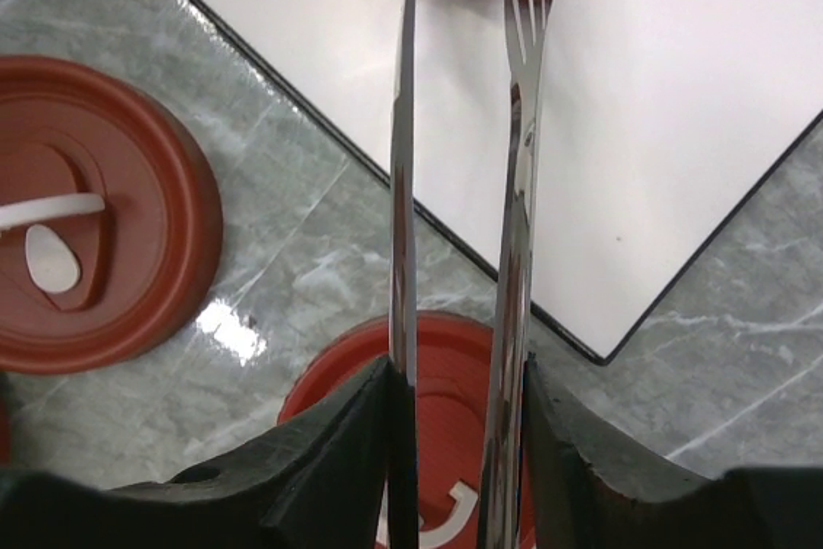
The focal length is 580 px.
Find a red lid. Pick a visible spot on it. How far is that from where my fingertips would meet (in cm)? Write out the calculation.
Where the fingertips would meet: at (456, 372), depth ≈ 14.9 cm
Red lid: at (79, 133), depth ≈ 20.4 cm
Ahead = object depth − fingertip depth = 20.4 − 14.9 = 5.5 cm
Right of the fingertips ≈ -13.8 cm
Down from the fingertips ≈ -7.9 cm
Straight-line distance = √(ahead² + right² + down²) = √(5.5² + (-13.8)² + (-7.9)²) = 16.8 cm
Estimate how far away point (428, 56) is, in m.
0.21
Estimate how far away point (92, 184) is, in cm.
20.6
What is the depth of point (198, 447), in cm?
23.3
